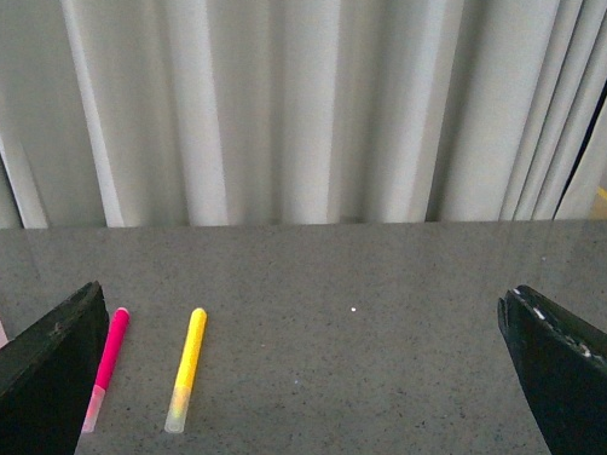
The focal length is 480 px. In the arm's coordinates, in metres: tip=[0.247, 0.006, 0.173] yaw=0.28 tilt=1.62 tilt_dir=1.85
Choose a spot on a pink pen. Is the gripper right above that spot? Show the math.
Pink pen: pixel (120, 321)
Where the gripper would land: below the image
Error right in the image ≈ -0.158 m
Error up in the image ≈ 0.299 m
Image right, in the arm's axes = (cos(yaw), sin(yaw)) = (cos(0.28), sin(0.28)) = (0.961, 0.276)
Image up, in the arm's axes = (-sin(yaw), cos(yaw)) = (-0.276, 0.961)
Move = error right · image right + error up · image up = -0.158 · (0.961, 0.276) + 0.299 · (-0.276, 0.961) = (-0.234, 0.244) m
Goal = tip + move = (0.247, 0.006) + (-0.234, 0.244) = (0.013, 0.250) m
Length of the move = √((-0.234)² + 0.244²) = 0.338 m
Lined up (within 0.02 m)? 0.338 ≥ 0.02, so no
